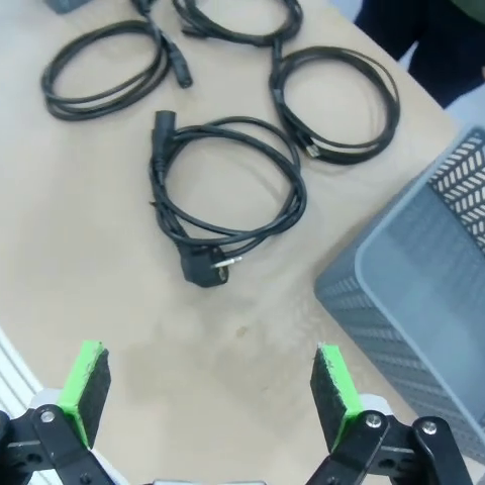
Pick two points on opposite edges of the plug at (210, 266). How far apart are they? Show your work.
Actual span ≈ 3.6 cm
Endpoints: (210, 247), (210, 287)
Span in the image = 287 - 247 = 40 px
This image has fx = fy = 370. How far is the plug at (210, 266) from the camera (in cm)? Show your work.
Distance from the camera = focal length × actual span / span in the image = 370 × 3.6 / 40 = 33.3 cm
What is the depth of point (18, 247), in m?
0.33
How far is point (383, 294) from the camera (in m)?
0.37
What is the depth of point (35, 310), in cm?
32.4
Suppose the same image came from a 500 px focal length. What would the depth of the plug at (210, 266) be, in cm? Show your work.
Distance from the camera = focal length × actual span / span in the image = 500 × 3.6 / 40 = 45.0 cm
